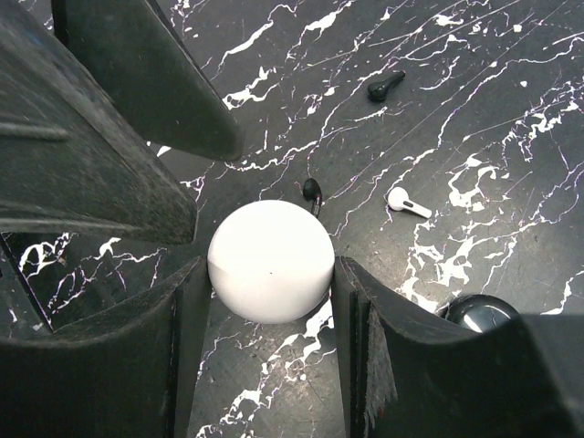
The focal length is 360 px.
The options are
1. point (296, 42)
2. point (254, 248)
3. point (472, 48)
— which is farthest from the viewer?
point (296, 42)

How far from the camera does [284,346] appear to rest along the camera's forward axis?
26.0cm

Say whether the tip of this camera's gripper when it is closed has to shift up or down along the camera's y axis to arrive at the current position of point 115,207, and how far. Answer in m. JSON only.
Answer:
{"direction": "up", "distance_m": 0.020}

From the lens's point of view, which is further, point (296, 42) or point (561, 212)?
point (296, 42)

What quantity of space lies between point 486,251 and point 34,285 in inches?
14.45

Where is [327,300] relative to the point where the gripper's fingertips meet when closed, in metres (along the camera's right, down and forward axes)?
(0.033, 0.040, 0.112)

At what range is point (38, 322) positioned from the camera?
0.30 meters

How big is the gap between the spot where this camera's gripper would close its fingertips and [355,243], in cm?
12.9

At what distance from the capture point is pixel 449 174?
26.5 cm

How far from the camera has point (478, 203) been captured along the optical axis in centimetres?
25.7

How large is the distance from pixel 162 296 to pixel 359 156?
0.22 metres

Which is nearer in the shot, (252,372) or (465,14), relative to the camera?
(252,372)

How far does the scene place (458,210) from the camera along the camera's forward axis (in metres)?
0.26

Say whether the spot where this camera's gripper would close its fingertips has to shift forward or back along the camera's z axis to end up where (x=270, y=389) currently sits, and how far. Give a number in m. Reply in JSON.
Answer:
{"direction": "forward", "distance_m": 0.106}

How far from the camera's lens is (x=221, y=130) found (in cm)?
14.2

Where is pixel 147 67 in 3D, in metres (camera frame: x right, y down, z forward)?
(-0.054, -0.058, 0.133)

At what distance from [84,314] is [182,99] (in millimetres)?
238

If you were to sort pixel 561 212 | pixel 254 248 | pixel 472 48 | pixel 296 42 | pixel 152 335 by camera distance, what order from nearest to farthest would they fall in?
pixel 152 335 < pixel 254 248 < pixel 561 212 < pixel 472 48 < pixel 296 42

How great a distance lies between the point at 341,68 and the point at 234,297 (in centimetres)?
23.6

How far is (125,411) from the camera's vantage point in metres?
0.07

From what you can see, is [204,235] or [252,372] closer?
[252,372]

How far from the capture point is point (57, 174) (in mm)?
82

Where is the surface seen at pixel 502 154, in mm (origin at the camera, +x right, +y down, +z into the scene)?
(154, -50, 261)

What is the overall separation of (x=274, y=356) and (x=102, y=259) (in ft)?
0.55

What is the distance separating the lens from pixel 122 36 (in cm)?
12.9

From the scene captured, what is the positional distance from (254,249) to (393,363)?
0.231ft

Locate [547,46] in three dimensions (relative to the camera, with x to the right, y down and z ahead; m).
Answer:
(0.196, -0.135, 0.272)
